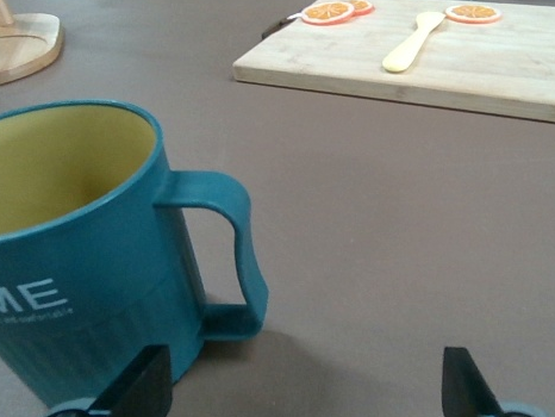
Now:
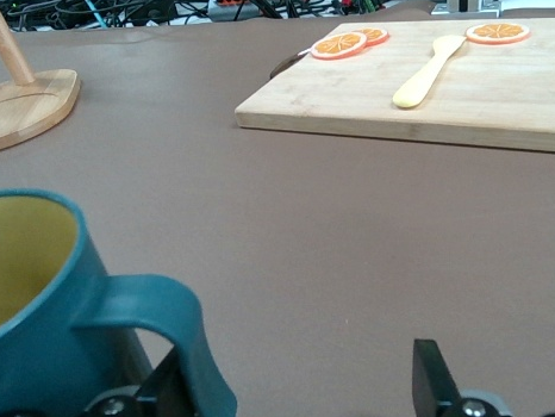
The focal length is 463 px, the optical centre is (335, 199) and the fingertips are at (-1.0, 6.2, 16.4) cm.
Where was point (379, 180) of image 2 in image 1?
[371, 132]
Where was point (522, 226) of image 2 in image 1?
[495, 175]
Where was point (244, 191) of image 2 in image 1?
[248, 135]
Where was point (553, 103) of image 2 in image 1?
[521, 76]
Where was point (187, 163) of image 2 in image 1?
[189, 110]
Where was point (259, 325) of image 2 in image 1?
[274, 242]
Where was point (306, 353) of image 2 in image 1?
[318, 263]
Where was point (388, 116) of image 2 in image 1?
[379, 78]
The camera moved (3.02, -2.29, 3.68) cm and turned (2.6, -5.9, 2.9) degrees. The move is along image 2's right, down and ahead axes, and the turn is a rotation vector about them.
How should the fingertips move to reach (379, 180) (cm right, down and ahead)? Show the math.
Match in image 1: (371, 132)
Lens distortion: small
Without the rotation = (371, 132) rotated by (-2.6, 5.9, -2.9) degrees = (416, 150)
Parallax in x = 416 − 379 = 37 px
Pixels from centre = 416 − 335 = 81 px
Depth = (focal length × move right − pixels from centre × move ahead) ÷ parallax = (463 × 3.02 − 81 × 3.68) ÷ 37 = (1398.26 − 298.08) ÷ 37 = 1100.18 ÷ 37 = 29.7 cm
Right of the camera = (x − centre x) × depth ÷ focal length = (379 − 335) × 29.7 ÷ 463 = 2.8 cm
Down from the camera = (y − centre y) × depth ÷ focal length = (180 − 199) × 29.7 ÷ 463 = -1.2 cm
Offset = (right, down, depth) − fingertips = (2.8, -1.2, 29.7) − (-1.0, 6.2, 16.4) = (3.8, -7.4, 13.3) cm
Would closing now pinch that exact spot? no
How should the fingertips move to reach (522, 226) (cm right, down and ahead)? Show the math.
Match in image 1: (495, 175)
Lens distortion: small
Without the rotation = (495, 175) rotated by (-2.6, 5.9, -2.9) degrees = (549, 186)
Parallax in y = 186 − 226 = -40 px
Pixels from centre = 186 − 199 = -13 px
Depth = (focal length × move down − pixels from centre × move ahead) ÷ parallax = (463 × (-2.29) − (-13) × 3.68) ÷ (-40) = (-1060.27 − (-47.84)) ÷ (-40) = -1012.43 ÷ (-40) = 25.3 cm
Right of the camera = (x − centre x) × depth ÷ focal length = (522 − 335) × 25.3 ÷ 463 = 10.2 cm
Down from the camera = (y − centre y) × depth ÷ focal length = (226 − 199) × 25.3 ÷ 463 = 1.5 cm
Offset = (right, down, depth) − fingertips = (10.2, 1.5, 25.3) − (-1.0, 6.2, 16.4) = (11.2, -4.7, 8.9) cm
Would closing now pinch that exact spot? no
